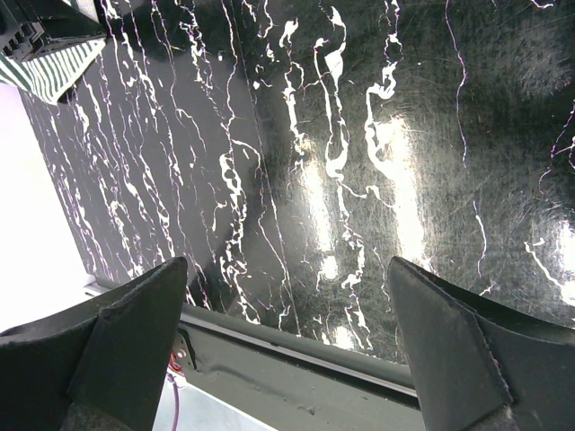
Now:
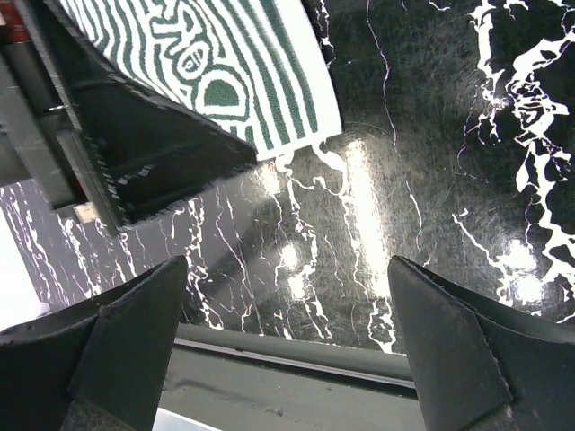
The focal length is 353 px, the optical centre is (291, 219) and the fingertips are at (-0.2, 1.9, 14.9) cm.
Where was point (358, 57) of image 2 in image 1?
[431, 58]
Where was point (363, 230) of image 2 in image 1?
[416, 246]
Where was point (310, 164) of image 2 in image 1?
[364, 172]
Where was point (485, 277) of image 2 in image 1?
[556, 314]
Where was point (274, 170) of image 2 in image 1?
[324, 174]
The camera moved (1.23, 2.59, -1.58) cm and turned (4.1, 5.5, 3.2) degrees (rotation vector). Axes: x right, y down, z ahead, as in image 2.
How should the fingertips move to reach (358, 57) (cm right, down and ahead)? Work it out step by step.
Same point in image 1: (431, 58)
Lens distortion: small
With the camera's turn undone = (431, 58) rotated by (-4.1, -5.5, -3.2) degrees = (382, 86)
Parallax in y = 86 - 57 = 29 px
Pixels from centre = 86 - 219 = -133 px
Depth = (focal length * move down - pixels from centre * move ahead) / parallax = (353 * 2.59 - (-133) * (-1.58)) / 29 = (914.27 - 210.14) / 29 = 704.13 / 29 = 24.3 cm
Right of the camera ~ 4.7 cm
Down from the camera ~ -11.3 cm
From the fingertips = (right, down, depth) - fingertips = (4.7, -11.3, 24.3) - (-0.2, 1.9, 14.9) = (4.9, -13.2, 9.4) cm
Between the fingers? no
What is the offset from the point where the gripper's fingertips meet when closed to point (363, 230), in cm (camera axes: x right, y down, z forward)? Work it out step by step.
Same point in image 1: (416, 246)
Lens distortion: small
With the camera's turn undone = (416, 246) rotated by (-4.1, -5.5, -3.2) degrees = (382, 264)
Parallax in y = 264 - 230 = 34 px
Pixels from centre = 264 - 219 = 45 px
Depth = (focal length * move down - pixels from centre * move ahead) / parallax = (353 * 2.59 - 45 * (-1.58)) / 34 = (914.27 - (-71.1)) / 34 = 985.37 / 34 = 29.0 cm
Right of the camera = (x - centre x) * depth / focal length = (363 - 291) * 29.0 / 353 = 5.9 cm
Down from the camera = (y - centre y) * depth / focal length = (230 - 219) * 29.0 / 353 = 0.9 cm
From the fingertips = (right, down, depth) - fingertips = (5.9, 0.9, 29.0) - (-0.2, 1.9, 14.9) = (6.1, -1.0, 14.1) cm
Between the fingers? no
